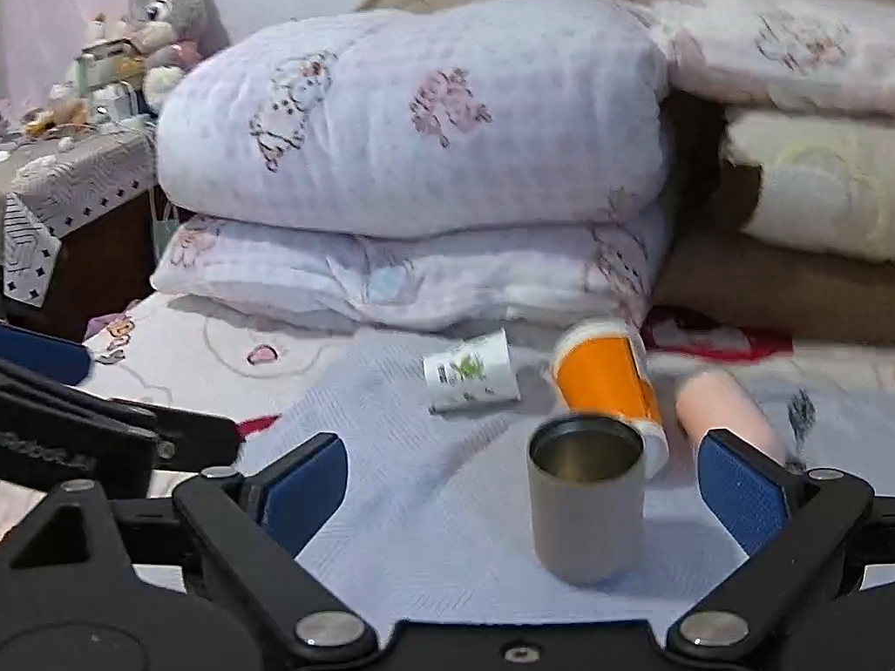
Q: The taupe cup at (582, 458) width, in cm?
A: About 7.0 centimetres.
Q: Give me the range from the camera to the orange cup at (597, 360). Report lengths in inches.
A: It's about 21.4 inches away.
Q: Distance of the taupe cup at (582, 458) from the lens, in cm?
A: The taupe cup at (582, 458) sits about 41.6 centimetres away.
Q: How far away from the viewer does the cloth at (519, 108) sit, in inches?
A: Approximately 22.8 inches.
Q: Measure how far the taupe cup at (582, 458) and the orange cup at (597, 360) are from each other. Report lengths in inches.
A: Straight line: 5.5 inches.
